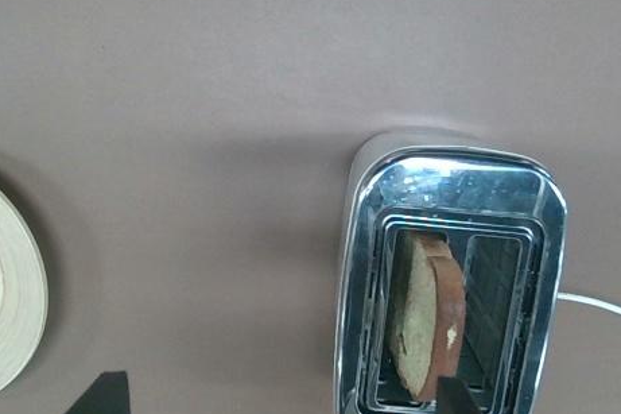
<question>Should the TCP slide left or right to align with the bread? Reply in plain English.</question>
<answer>Right, judging by the image.</answer>
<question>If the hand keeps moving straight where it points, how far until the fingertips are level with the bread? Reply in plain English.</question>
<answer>17.1 centimeters from the fingertips.</answer>
